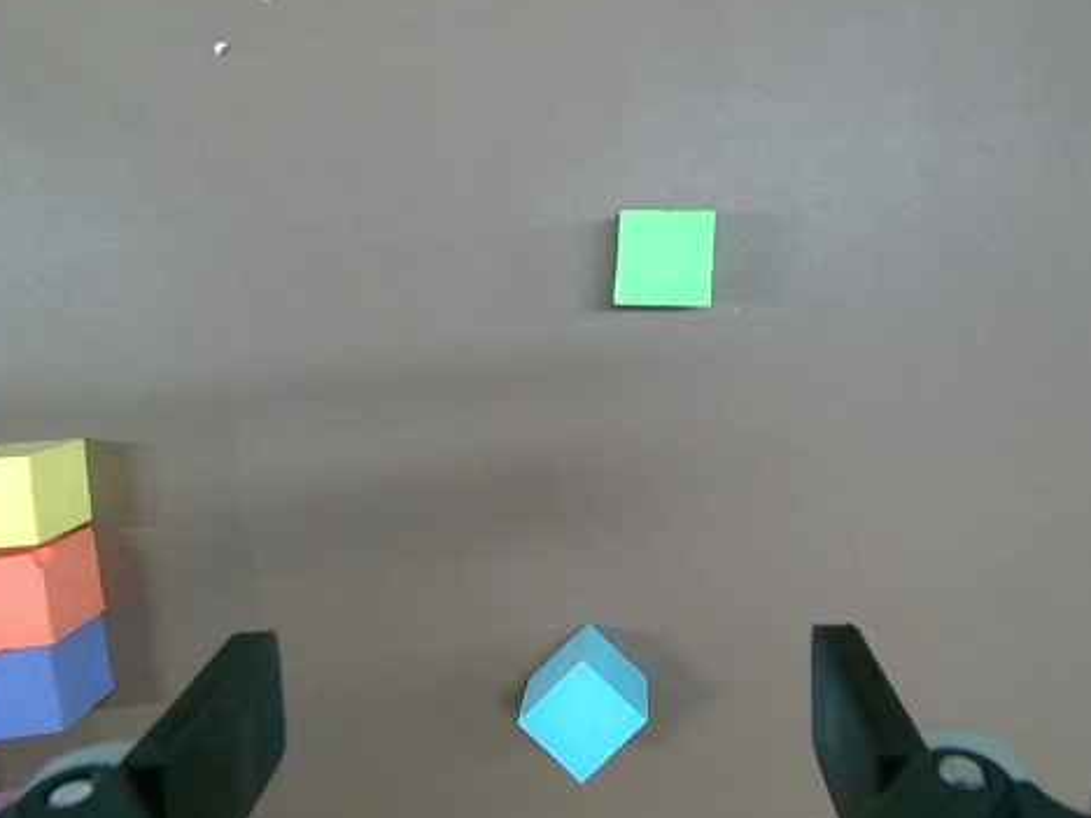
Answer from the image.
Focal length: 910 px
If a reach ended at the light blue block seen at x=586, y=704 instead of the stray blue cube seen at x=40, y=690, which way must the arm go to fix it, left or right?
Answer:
left
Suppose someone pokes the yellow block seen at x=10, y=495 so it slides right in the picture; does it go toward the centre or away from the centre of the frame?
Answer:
toward the centre
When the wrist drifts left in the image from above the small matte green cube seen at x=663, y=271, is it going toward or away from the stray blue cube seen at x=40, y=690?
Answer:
toward
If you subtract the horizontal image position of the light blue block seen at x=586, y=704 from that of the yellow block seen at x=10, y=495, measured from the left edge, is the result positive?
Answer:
no
